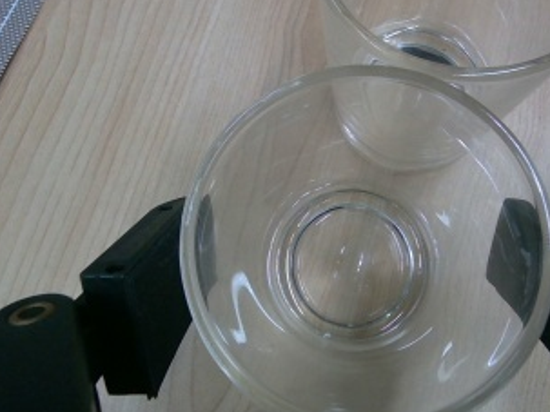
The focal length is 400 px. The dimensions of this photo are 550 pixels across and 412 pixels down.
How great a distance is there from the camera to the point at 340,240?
0.147 m

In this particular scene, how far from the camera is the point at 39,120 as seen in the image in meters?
0.194

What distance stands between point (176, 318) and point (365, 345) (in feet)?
0.235

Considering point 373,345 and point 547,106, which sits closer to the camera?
point 373,345

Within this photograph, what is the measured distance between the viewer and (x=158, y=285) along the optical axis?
7.9 centimetres

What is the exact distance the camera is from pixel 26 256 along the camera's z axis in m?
0.181

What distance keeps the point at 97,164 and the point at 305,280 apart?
0.358 ft

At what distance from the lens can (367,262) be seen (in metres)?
0.143

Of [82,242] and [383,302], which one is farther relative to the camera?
[82,242]

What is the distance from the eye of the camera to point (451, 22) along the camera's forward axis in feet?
0.556

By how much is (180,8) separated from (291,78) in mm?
67

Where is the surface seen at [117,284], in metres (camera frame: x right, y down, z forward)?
(-0.026, 0.013, 0.069)

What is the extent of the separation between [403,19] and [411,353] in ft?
0.470

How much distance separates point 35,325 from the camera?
6.6 cm

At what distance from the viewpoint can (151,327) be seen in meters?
0.076

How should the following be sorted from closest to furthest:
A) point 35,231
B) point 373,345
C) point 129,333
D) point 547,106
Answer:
point 129,333 < point 373,345 < point 547,106 < point 35,231

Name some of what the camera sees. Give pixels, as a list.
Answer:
- round clear glass [367,253]

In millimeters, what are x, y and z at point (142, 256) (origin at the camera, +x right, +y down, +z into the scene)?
(-24, 9, 74)
